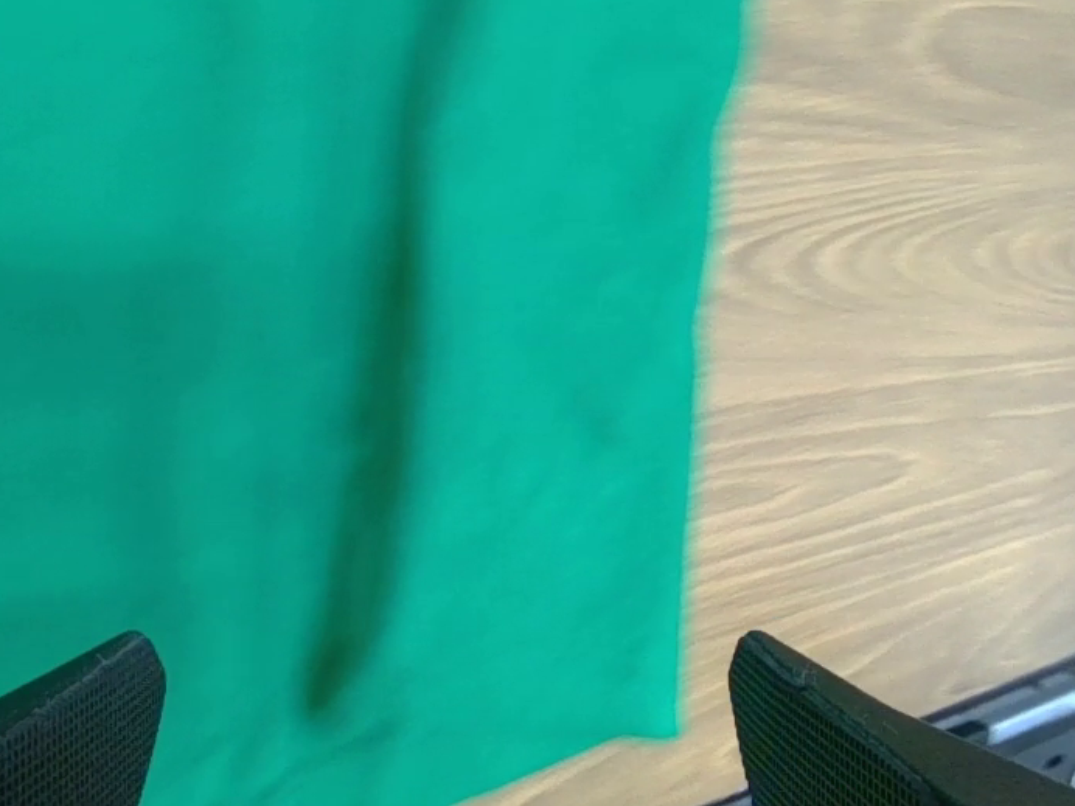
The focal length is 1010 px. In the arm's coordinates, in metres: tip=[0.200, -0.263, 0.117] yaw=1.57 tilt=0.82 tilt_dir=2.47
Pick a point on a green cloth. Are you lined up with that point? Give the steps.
Green cloth: at (198, 246)
Spot straight below the gripper: (209, 519)
Error right in the image ≈ 0.001 m
Error up in the image ≈ 0.060 m
Image right, in the arm's axes = (cos(yaw), sin(yaw)) = (cos(1.57), sin(1.57)) = (0.001, 1.000)
Image up, in the arm's axes = (-sin(yaw), cos(yaw)) = (-1.000, 0.001)
Move = error right · image right + error up · image up = 0.001 · (0.001, 1.000) + 0.060 · (-1.000, 0.001) = (-0.060, 0.001) m
Target = tip + move = (0.200, -0.263) + (-0.060, 0.001) = (0.140, -0.262) m
Distance to move = √((-0.060)² + 0.001²) = 0.060 m
Lined up (within 0.02 m)? 0.060 ≥ 0.02, so no
